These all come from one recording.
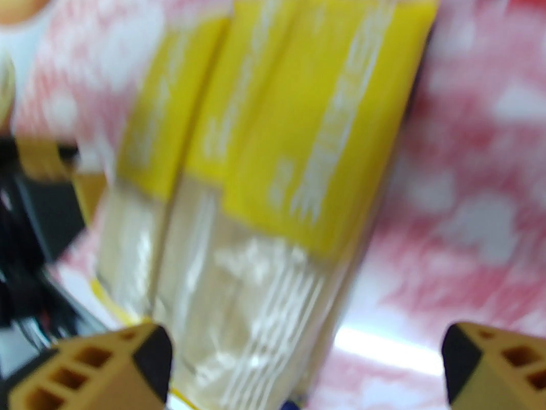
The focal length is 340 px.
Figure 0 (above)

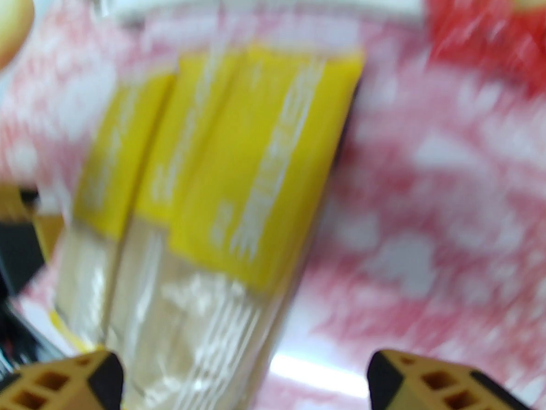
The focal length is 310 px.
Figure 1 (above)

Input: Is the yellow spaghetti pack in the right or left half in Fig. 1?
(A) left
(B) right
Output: A
